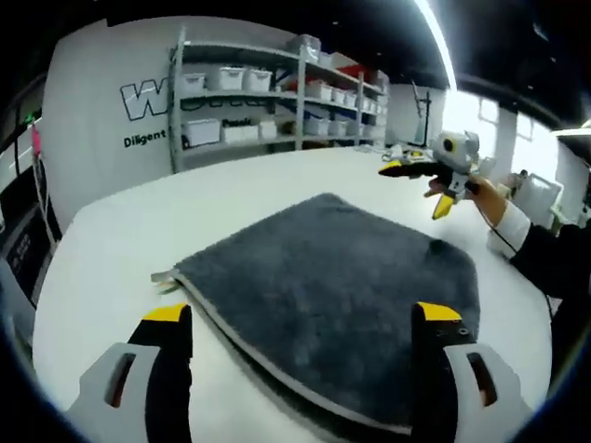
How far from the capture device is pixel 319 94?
2.458m

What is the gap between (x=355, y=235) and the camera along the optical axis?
298mm

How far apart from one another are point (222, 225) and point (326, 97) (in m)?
2.938

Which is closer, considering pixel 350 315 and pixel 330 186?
pixel 350 315

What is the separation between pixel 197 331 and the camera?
0.160m

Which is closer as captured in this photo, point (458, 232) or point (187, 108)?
point (458, 232)

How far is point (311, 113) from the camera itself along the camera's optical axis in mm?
3219

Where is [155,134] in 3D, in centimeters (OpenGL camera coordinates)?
(-162.4, 100.3, -170.2)

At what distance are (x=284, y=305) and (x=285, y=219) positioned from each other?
0.176 m

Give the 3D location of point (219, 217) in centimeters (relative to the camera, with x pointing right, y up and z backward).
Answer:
(-15.1, 0.8, -37.2)

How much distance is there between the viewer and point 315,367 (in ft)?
0.415

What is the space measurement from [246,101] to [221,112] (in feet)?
1.321

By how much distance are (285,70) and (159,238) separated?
3.206 metres

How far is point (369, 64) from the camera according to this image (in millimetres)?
3511

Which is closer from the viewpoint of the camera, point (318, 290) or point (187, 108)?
point (318, 290)

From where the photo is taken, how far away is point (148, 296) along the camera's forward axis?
0.186 metres

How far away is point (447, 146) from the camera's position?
0.253m

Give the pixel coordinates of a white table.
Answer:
(118,239)
